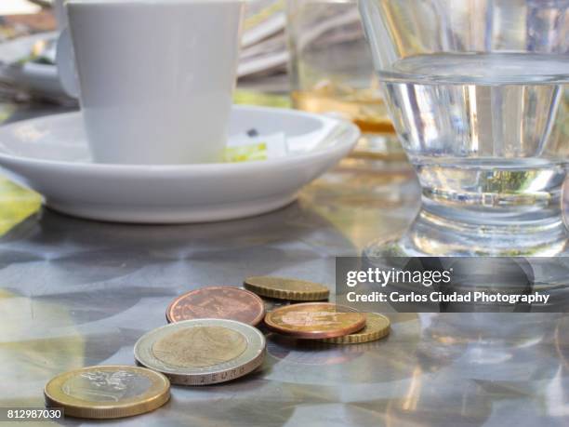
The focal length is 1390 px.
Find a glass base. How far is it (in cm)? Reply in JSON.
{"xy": [475, 239], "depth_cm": 34.1}
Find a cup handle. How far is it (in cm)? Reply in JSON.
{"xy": [67, 64], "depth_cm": 49.2}
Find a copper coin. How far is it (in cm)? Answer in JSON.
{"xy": [315, 320], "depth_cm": 29.8}
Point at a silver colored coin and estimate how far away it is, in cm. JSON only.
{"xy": [202, 351], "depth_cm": 27.9}
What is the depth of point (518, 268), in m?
0.331
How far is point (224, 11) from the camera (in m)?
0.397
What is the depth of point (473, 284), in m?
0.326
